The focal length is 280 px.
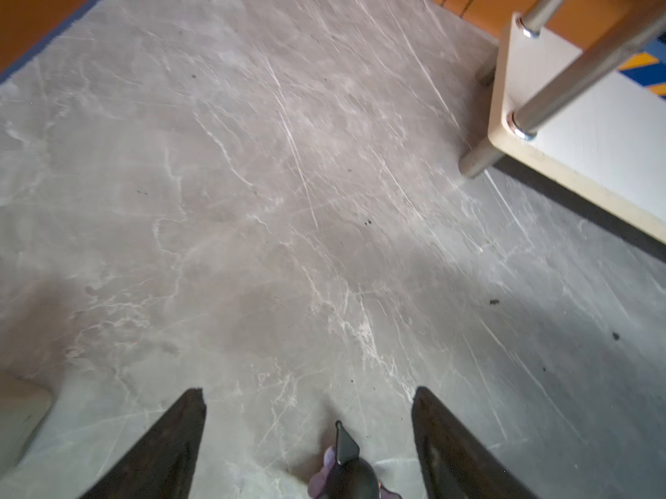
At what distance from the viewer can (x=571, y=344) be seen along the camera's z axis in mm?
290

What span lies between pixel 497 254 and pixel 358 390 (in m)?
0.19

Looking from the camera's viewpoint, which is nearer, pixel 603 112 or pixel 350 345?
pixel 350 345

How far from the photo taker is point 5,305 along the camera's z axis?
157mm

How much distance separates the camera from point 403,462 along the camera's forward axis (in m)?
0.21

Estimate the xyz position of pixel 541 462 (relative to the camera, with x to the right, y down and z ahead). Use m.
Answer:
(0.163, 0.157, 0.240)

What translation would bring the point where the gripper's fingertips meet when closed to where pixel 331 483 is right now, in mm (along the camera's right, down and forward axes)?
(8, 79, 73)

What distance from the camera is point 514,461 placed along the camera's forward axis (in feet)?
0.77

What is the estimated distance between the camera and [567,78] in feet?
0.74

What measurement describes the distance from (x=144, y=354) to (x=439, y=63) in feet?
1.46

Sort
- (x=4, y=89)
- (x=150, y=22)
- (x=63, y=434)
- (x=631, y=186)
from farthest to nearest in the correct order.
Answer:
(x=631, y=186) > (x=150, y=22) > (x=4, y=89) > (x=63, y=434)

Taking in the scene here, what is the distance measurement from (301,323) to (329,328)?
22 mm

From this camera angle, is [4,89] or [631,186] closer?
[4,89]

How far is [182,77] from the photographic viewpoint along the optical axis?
249 mm

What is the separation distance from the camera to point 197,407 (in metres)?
0.09

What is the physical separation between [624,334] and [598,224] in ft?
0.40

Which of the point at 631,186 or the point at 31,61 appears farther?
the point at 631,186

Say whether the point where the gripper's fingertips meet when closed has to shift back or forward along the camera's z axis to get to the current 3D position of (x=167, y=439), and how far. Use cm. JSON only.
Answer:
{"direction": "back", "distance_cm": 2.5}

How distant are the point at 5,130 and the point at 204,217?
0.520ft

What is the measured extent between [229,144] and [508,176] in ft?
1.03

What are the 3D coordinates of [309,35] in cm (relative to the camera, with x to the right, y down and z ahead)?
(-2.9, -23.5, 32.2)

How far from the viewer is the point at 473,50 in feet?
1.36

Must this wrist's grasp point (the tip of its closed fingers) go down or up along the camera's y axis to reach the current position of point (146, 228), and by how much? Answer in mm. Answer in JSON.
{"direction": "up", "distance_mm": 64}

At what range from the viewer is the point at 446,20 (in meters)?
0.42

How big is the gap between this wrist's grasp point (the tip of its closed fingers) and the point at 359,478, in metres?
0.11

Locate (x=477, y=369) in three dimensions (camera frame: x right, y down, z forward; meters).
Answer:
(0.119, 0.094, 0.249)

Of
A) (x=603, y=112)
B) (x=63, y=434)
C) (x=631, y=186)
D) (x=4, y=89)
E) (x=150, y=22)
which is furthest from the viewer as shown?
(x=603, y=112)
